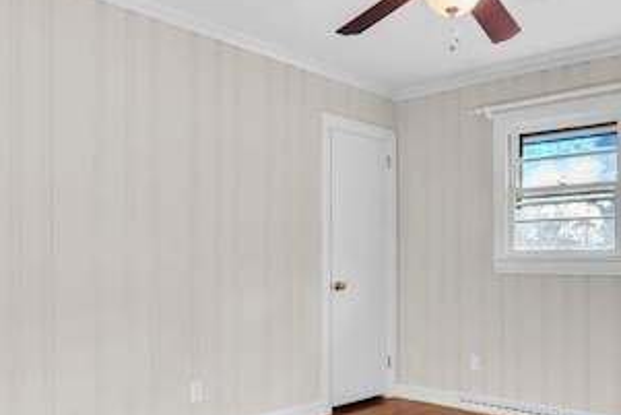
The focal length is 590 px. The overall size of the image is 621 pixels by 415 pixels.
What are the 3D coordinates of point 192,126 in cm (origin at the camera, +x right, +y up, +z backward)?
(-66, 47, -378)

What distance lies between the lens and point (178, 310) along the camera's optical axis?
362 cm

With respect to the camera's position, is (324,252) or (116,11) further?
(324,252)

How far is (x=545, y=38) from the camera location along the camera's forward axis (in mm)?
3661

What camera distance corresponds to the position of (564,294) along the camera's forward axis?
12.4 ft

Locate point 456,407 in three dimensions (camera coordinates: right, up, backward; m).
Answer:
(1.13, -1.54, -4.32)

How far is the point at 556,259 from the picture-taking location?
151 inches

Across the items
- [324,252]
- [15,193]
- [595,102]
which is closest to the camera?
[15,193]

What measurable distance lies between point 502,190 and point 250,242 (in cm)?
183

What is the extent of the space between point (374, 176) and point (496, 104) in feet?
3.71

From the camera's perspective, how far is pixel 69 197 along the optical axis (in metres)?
3.28

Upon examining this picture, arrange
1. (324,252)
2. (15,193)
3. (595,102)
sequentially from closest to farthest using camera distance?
(15,193) < (595,102) < (324,252)

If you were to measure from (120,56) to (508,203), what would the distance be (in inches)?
104

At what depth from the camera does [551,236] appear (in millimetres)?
3942

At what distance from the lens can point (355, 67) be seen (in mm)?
4486

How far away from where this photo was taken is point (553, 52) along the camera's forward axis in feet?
12.7

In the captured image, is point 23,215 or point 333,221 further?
point 333,221

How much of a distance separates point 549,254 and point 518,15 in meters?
1.61

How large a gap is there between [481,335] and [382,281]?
953 mm

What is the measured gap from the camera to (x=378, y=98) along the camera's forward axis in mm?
4914

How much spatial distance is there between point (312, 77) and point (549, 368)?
2.69 metres

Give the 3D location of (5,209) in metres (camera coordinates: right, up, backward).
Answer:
(-1.37, -0.03, -3.08)

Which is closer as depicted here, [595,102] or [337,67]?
[595,102]
